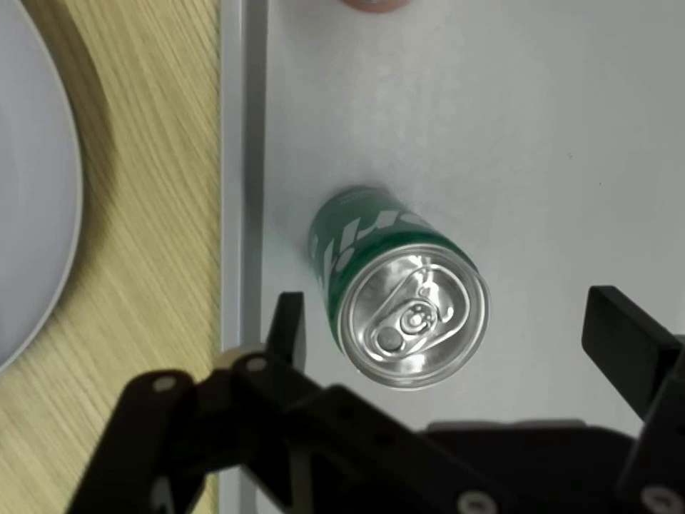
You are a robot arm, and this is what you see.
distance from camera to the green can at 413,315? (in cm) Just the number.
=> 17.4
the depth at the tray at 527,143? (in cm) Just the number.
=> 28.0
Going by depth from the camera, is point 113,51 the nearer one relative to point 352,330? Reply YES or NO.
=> NO.
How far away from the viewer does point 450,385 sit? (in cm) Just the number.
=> 31.3
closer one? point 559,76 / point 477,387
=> point 559,76
